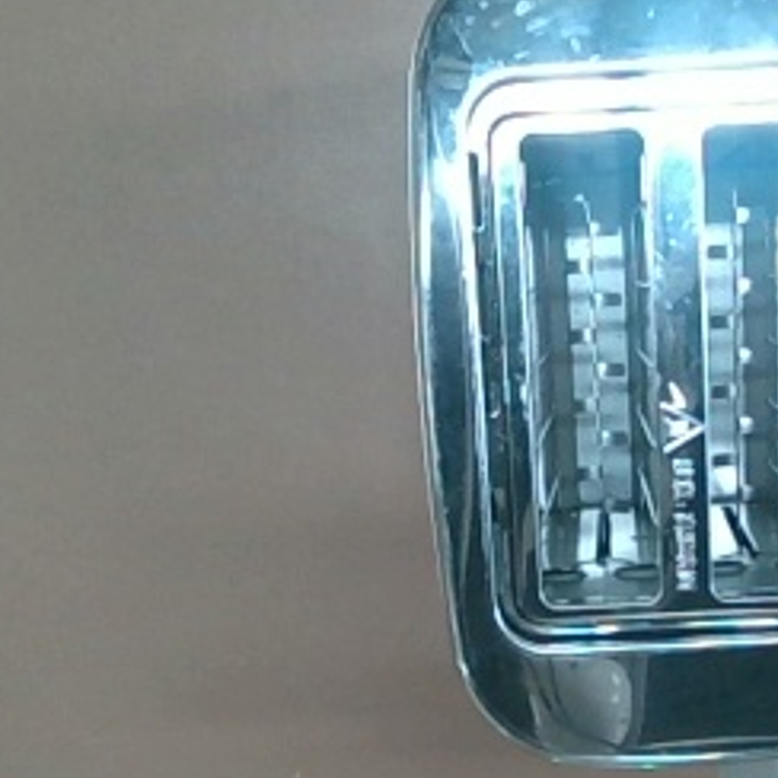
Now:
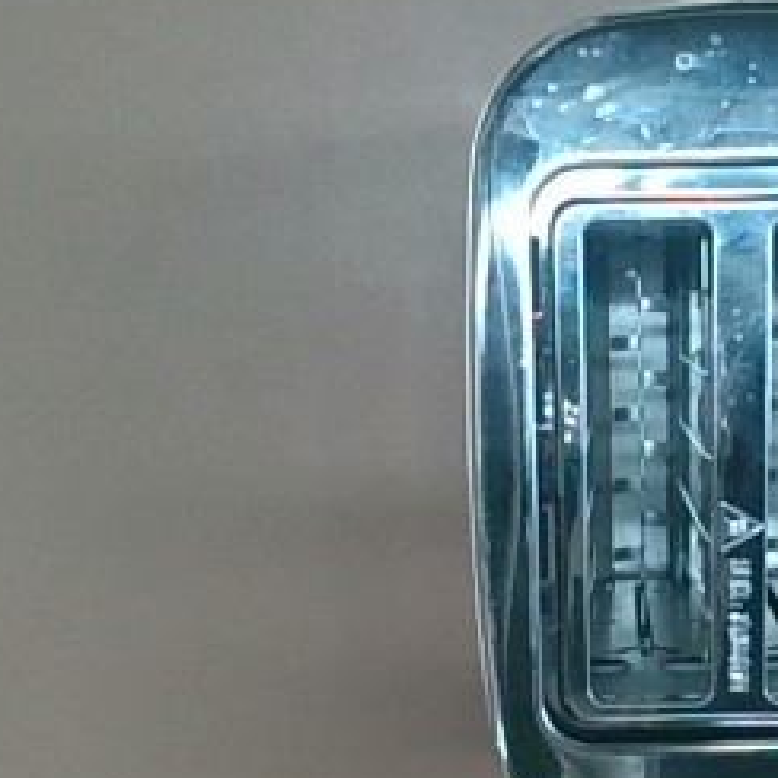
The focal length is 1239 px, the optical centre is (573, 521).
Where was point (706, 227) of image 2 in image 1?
[638, 138]
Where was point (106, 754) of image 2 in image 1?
[94, 698]
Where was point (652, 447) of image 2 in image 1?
[606, 370]
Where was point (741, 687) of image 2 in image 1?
[688, 585]
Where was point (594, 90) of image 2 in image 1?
[524, 6]
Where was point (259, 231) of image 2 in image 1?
[224, 179]
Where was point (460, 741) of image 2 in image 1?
[438, 675]
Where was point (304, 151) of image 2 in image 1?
[265, 99]
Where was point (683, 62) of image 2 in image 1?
out of view
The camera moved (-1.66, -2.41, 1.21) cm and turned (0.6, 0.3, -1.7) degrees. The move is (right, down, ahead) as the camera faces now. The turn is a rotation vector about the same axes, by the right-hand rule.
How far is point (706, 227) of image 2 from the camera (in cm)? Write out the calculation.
Same point in image 1: (638, 138)
Lens distortion: small
Without the rotation = (638, 138) rotated by (-0.6, -0.3, 1.7) degrees = (642, 154)
Shift in y = 154 - 227 = -73 px
Pixels from centre = 154 - 521 = -367 px
Depth = (focal length × move down - pixels from centre × move ahead) / shift = (1239 × (-2.41) - (-367) × 1.21) / (-73) = (-2985.99 - (-444.07)) / (-73) = -2541.92 / (-73) = 34.8 cm
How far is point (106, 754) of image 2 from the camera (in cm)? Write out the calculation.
Same point in image 1: (94, 698)
Lens distortion: small
Without the rotation = (94, 698) rotated by (-0.6, -0.3, 1.7) degrees = (81, 697)
Shift in y = 697 - 754 = -57 px
Pixels from centre = 697 - 521 = 176 px
Depth = (focal length × move down - pixels from centre × move ahead) / shift = (1239 × (-2.41) - 176 × 1.21) / (-57) = (-2985.99 - 212.96) / (-57) = -3198.95 / (-57) = 56.1 cm
